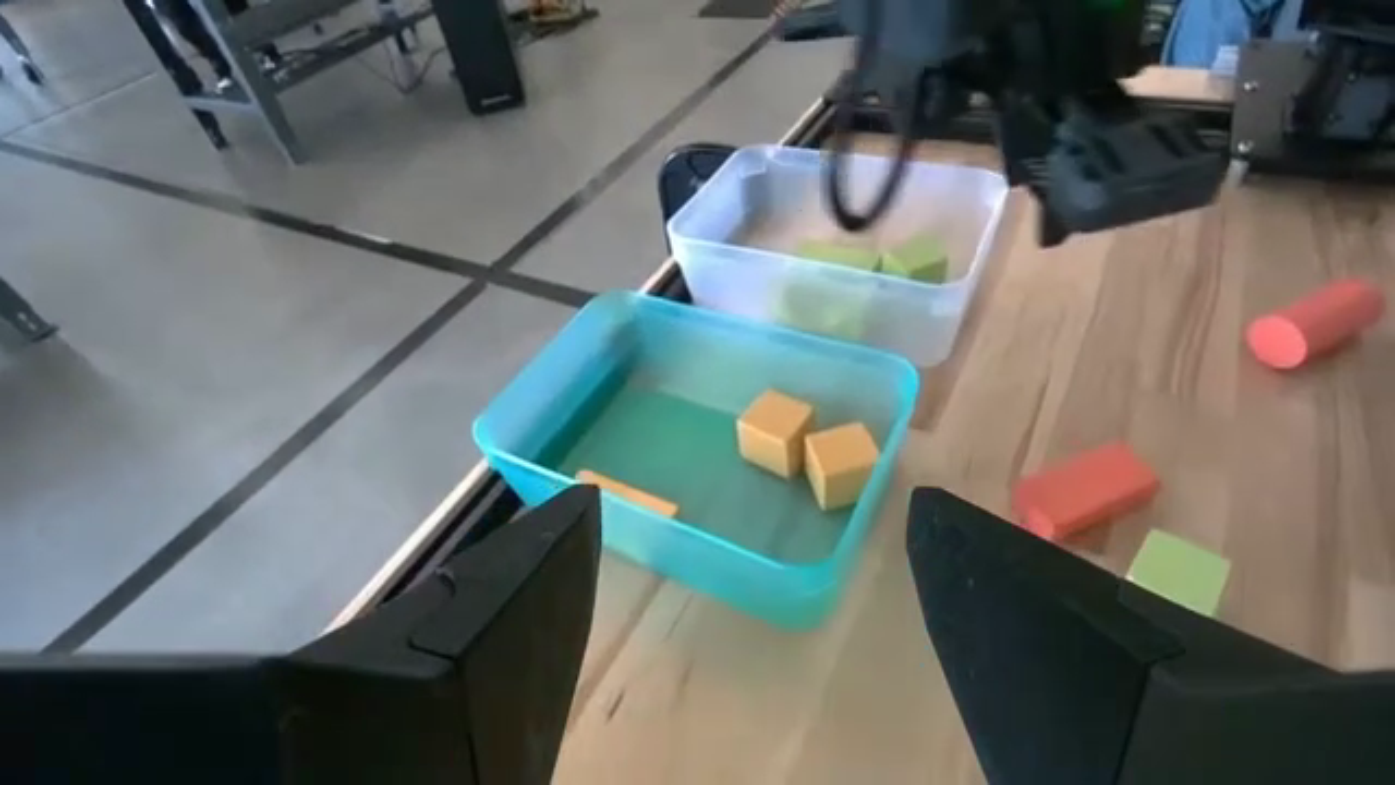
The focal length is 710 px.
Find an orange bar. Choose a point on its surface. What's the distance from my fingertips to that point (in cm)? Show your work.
Where the fingertips would meet: at (767, 522), depth ≈ 11.0 cm
Orange bar: at (1086, 489), depth ≈ 32.7 cm
Ahead = object depth - fingertip depth = 32.7 - 11.0 = 21.7 cm
Right of the fingertips ≈ 16.9 cm
Down from the fingertips ≈ 2.3 cm
Total distance = √(ahead² + right² + down²) = √(21.7² + 16.9² + 2.3²) = 27.6 cm
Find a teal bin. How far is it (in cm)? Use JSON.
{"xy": [633, 393], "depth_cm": 43.5}
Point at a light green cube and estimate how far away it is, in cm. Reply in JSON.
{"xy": [1180, 570], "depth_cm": 27.8}
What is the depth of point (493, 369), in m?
1.889
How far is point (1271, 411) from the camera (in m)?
0.362
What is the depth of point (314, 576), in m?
1.471
